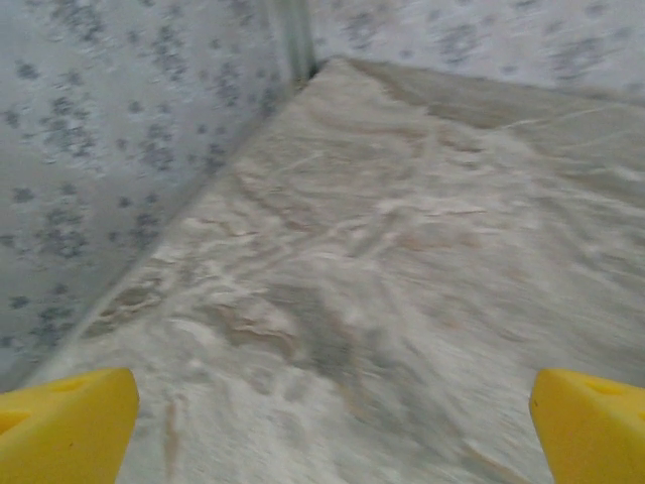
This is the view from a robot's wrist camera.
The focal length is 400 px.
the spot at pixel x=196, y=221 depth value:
356 millimetres
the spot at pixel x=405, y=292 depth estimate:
287 millimetres
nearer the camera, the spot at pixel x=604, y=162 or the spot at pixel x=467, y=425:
The spot at pixel x=467, y=425
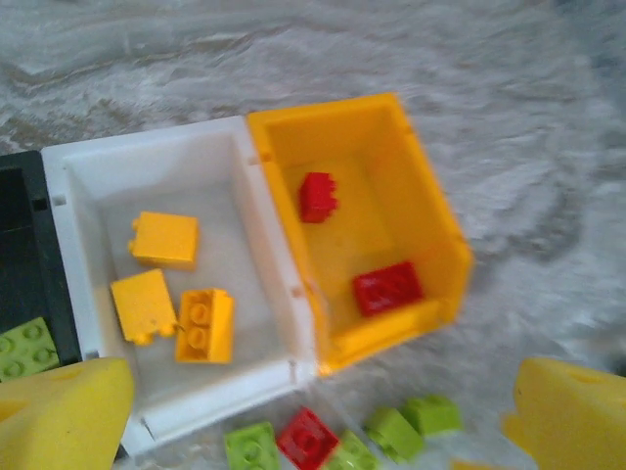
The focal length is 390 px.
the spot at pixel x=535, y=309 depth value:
355 millimetres
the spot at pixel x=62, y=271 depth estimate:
201 millimetres
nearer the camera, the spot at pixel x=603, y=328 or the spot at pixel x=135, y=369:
The spot at pixel x=135, y=369
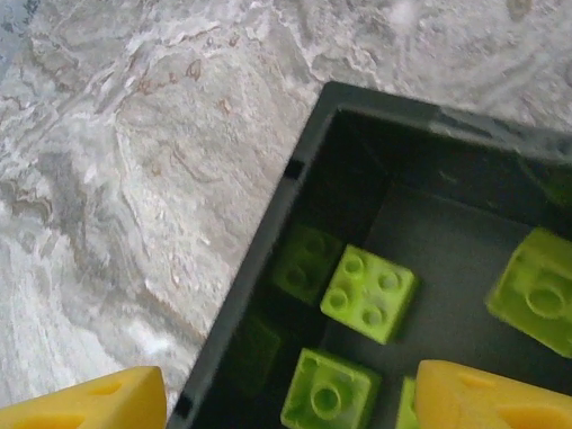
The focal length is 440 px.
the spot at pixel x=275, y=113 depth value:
261 millimetres
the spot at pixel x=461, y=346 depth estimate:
183 millimetres
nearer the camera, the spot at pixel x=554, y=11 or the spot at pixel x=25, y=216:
The spot at pixel x=554, y=11
